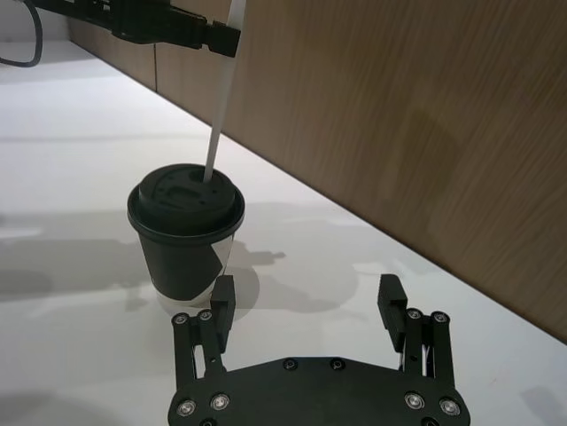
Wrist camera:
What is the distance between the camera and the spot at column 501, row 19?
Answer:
286 millimeters.
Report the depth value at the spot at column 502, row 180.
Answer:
331 millimeters.
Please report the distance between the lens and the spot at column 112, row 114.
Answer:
559 millimeters.
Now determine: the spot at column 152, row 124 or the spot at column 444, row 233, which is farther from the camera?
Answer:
The spot at column 152, row 124.
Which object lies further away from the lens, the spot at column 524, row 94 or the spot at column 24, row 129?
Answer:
The spot at column 24, row 129.
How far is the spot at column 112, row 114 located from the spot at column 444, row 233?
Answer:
522 millimeters.
